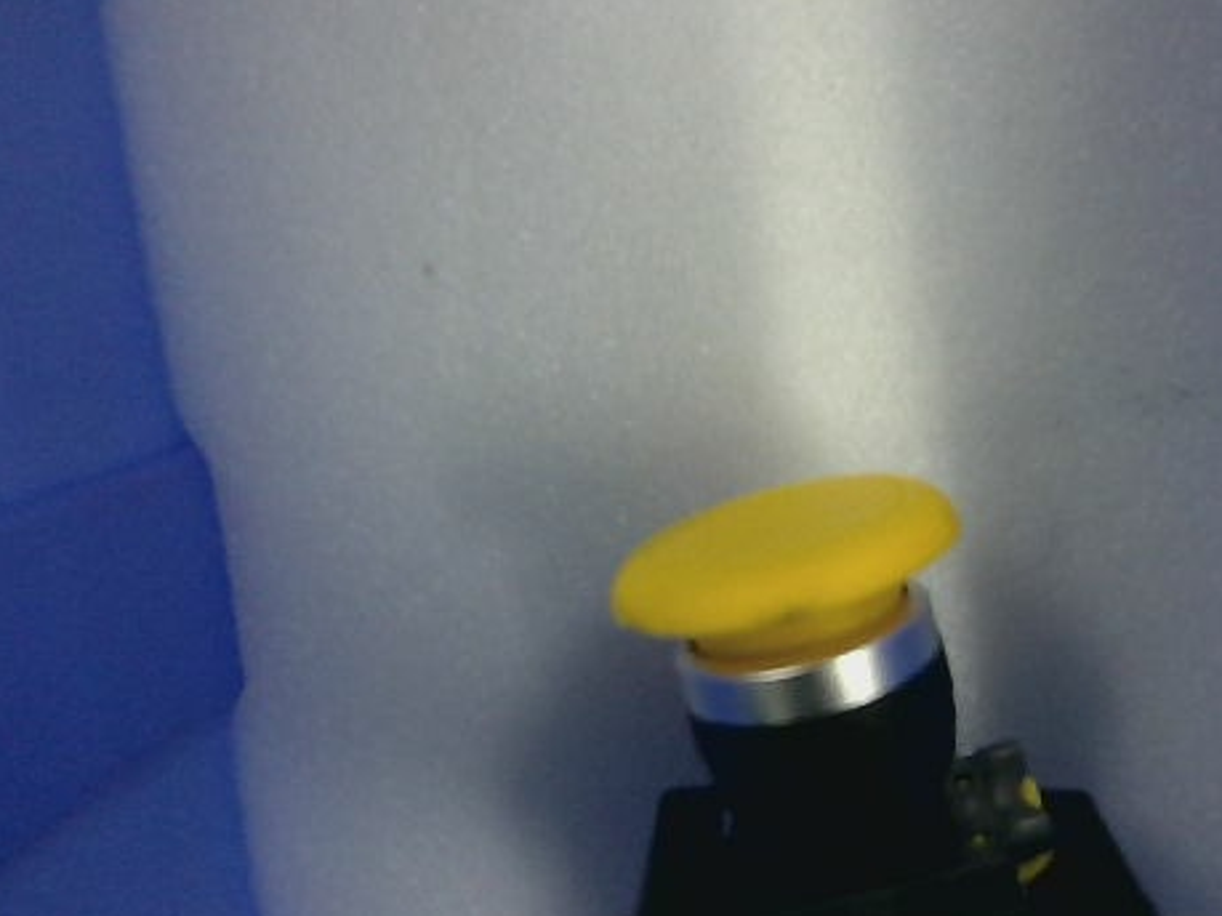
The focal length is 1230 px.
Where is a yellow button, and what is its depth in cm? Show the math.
Position in the image: (776, 573)
Edges: (613, 610), (956, 534)
Size in pixels = sqrt((956 - 613)^2 + (610 - 534)^2) = 351 px
Actual size: about 4.2 cm
Distance = focal length * actual size / size in pixels = 1230 * 4.2 / 351 = 14.7 cm
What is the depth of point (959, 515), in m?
0.17
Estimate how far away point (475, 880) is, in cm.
16.7
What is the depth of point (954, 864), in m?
0.13
